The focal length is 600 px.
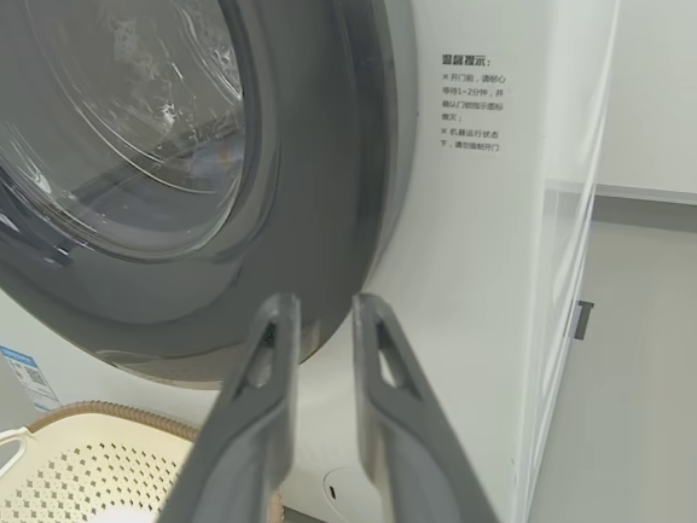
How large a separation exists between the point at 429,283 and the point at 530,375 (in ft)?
0.327

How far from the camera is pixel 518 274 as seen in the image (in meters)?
0.331

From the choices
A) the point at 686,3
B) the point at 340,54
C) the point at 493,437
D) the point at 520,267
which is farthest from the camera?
the point at 686,3

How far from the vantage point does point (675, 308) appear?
0.811 metres

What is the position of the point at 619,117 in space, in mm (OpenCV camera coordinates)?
(388, -207, 900)

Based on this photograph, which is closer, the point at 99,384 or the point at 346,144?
the point at 346,144

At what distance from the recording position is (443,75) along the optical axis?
11.37 inches

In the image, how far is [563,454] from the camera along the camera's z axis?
0.631 metres

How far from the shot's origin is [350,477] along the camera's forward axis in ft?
1.626

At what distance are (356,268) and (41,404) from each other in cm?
55.6

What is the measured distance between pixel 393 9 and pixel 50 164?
1.142ft

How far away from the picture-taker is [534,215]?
0.310 m

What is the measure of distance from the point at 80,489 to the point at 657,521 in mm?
566

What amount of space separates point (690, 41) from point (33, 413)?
99.9cm

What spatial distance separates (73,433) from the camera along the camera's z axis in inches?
21.69

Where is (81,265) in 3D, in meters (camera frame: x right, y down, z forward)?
(-0.215, 0.002, 0.461)

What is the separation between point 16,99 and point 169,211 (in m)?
0.162

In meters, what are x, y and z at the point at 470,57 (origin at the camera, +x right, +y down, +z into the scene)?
(0.054, -0.092, 0.279)

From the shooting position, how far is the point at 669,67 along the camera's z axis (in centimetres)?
84.5

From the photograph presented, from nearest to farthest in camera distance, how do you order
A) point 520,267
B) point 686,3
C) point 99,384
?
point 520,267
point 99,384
point 686,3

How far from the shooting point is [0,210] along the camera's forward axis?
1.570 ft

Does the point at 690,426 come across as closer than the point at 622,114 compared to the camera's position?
Yes

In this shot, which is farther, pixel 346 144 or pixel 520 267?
pixel 520 267
